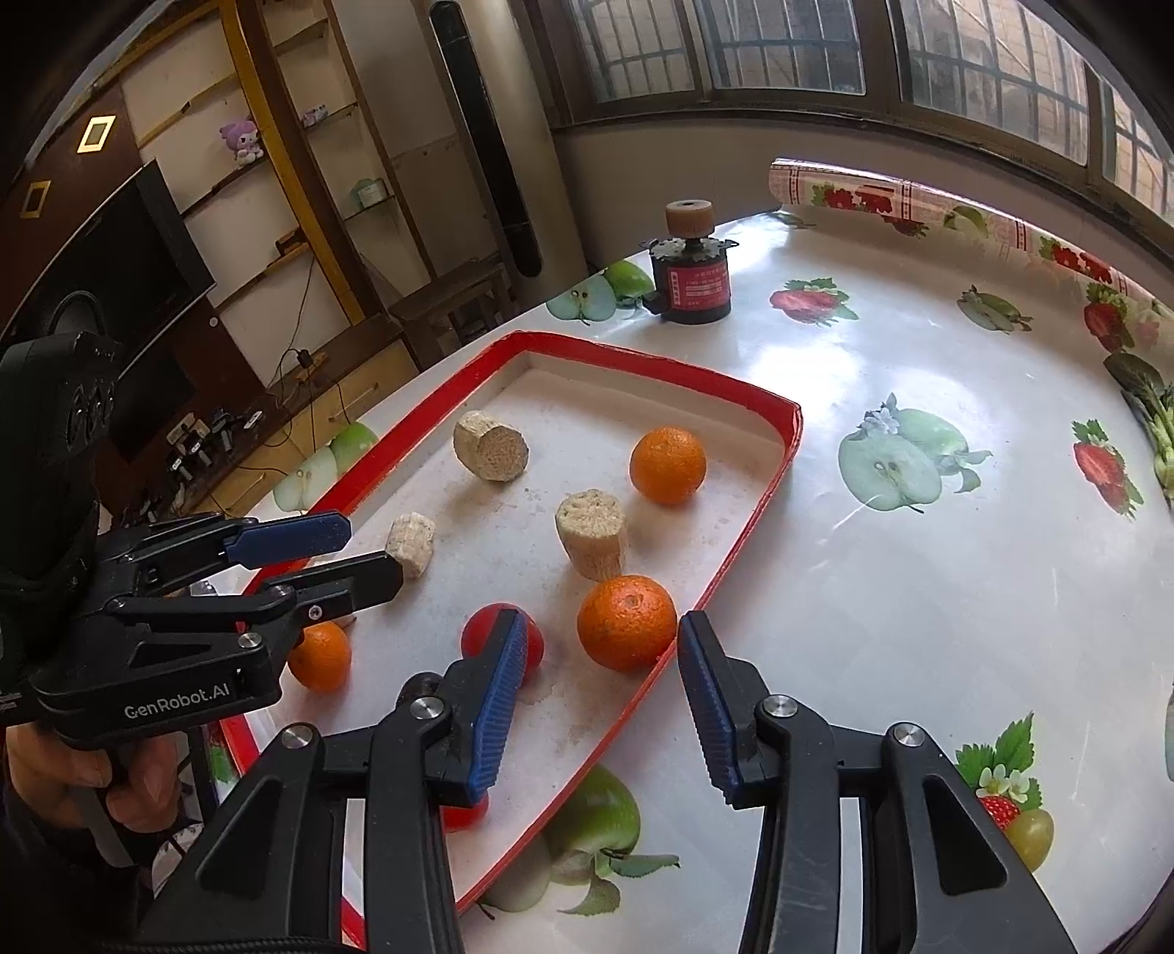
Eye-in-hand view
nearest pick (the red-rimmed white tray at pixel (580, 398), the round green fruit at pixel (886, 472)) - The round green fruit
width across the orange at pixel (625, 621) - 35 millimeters
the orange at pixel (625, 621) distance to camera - 151 millimeters
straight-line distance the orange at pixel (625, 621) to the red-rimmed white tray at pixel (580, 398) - 165 millimeters
